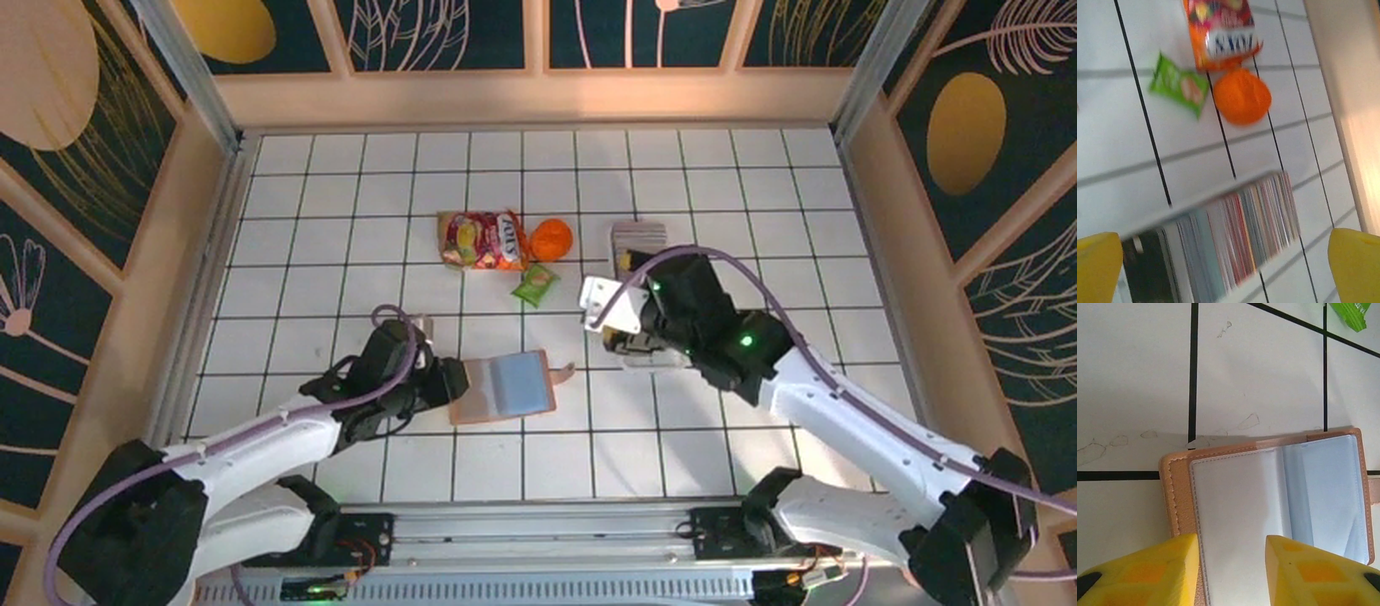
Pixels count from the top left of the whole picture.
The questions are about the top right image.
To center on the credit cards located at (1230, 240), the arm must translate right.
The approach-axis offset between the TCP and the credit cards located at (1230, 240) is 12 centimetres.
